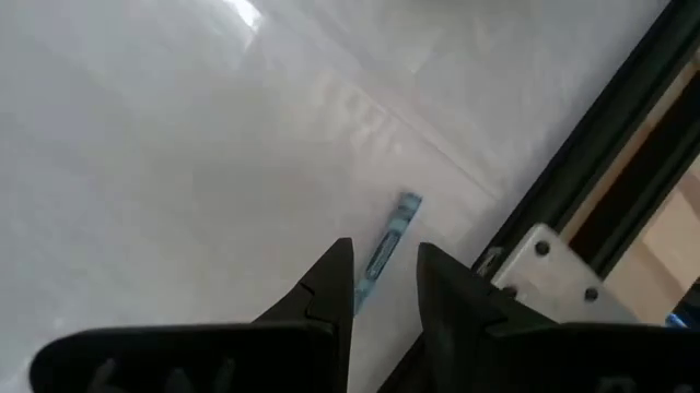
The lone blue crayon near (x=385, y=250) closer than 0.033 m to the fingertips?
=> No.
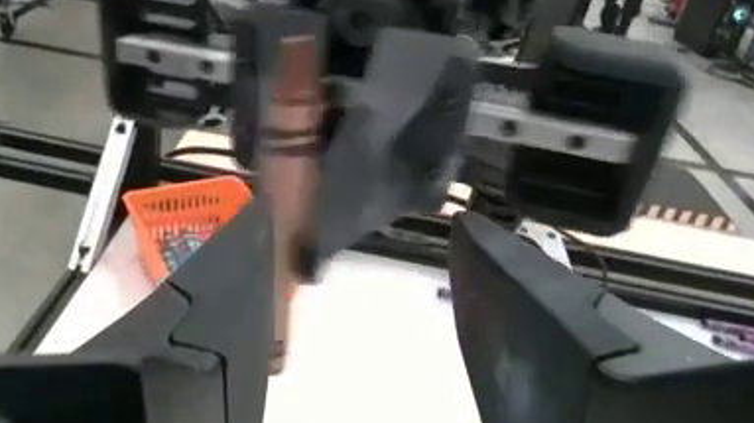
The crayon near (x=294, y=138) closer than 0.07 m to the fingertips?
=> Yes.
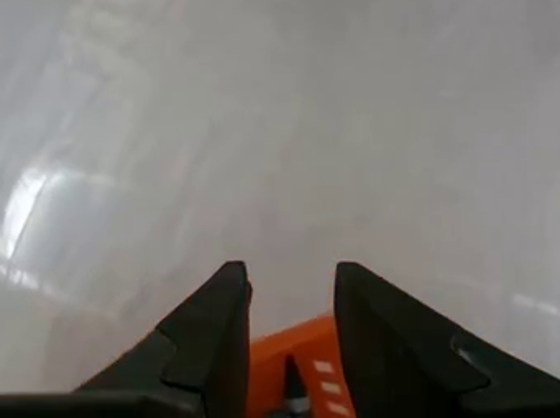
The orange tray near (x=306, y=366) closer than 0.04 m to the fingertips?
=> No.
